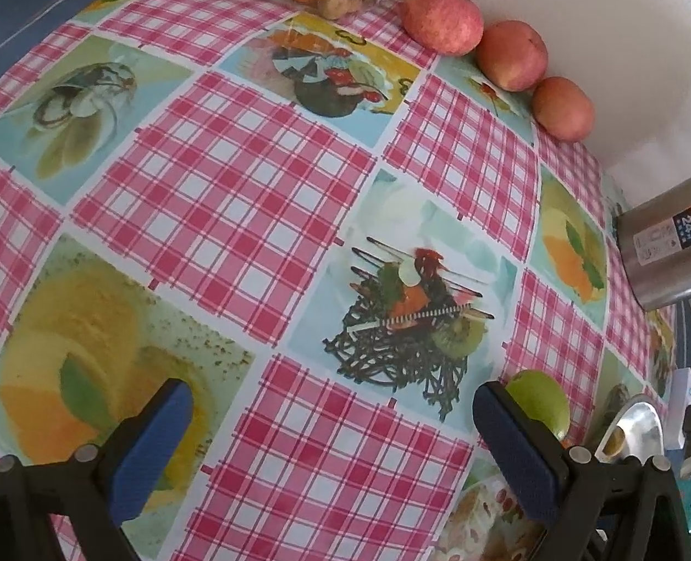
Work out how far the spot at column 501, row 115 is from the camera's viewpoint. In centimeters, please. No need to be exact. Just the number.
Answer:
26
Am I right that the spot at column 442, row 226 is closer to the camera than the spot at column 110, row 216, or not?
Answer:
No
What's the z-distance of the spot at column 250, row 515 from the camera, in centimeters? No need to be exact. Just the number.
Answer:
12
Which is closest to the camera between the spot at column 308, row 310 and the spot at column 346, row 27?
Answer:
spot at column 308, row 310
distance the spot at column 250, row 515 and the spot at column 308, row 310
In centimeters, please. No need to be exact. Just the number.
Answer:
10
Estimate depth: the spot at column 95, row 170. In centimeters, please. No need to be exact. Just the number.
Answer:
13
